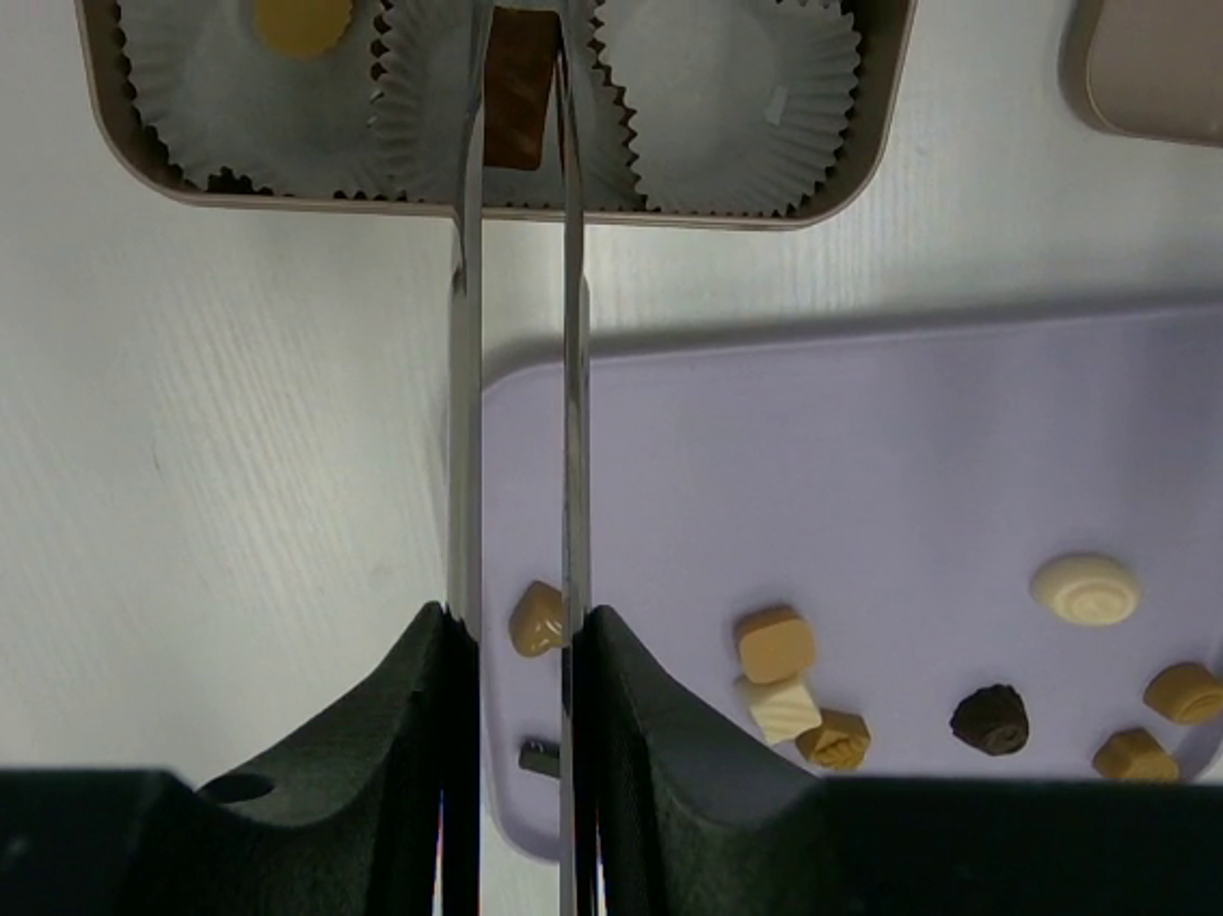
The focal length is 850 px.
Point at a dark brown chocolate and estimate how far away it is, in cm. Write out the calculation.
Location: (990, 722)
Edge pixels: (989, 688), (989, 755)
Apparent size = 755 − 688 = 67 px
True size ≈ 2.7 cm
Depth = focal length × true size ÷ apparent size = 850 × 2.7 ÷ 67 = 34.3 cm
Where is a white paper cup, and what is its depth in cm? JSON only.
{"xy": [740, 85], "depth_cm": 24.0}
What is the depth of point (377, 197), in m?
0.228
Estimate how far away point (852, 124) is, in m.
0.221
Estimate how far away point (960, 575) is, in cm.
32.0
